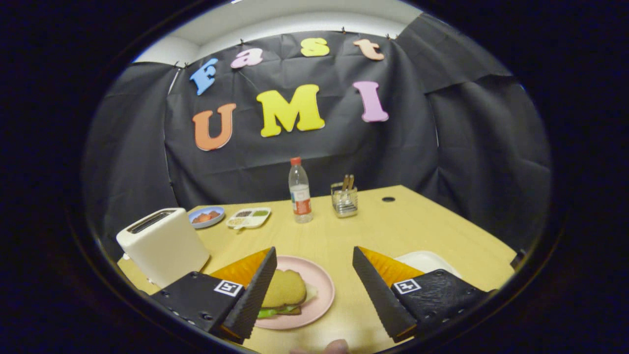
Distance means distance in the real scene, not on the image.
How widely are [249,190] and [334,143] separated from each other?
1.875 feet

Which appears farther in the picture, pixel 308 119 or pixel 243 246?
pixel 308 119

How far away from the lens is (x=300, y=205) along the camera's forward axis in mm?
493

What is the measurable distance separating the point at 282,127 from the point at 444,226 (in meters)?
0.89

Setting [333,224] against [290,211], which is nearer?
[333,224]

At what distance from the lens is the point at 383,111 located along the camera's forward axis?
0.80 metres

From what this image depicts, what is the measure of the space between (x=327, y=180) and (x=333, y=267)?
642 millimetres

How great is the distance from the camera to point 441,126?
0.71 meters

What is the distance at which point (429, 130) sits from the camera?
0.78m

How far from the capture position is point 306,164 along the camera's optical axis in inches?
33.86

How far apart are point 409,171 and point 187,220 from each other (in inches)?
42.03

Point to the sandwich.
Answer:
(284, 294)

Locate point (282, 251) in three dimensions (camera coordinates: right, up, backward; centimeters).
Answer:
(-9.3, -20.8, -35.2)

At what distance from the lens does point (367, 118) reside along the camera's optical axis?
0.81m

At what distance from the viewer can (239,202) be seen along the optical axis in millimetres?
863

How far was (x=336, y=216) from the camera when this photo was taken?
1.706 ft

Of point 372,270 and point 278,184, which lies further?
point 278,184

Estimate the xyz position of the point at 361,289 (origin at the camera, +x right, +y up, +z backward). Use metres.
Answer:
(0.072, -0.216, -0.198)
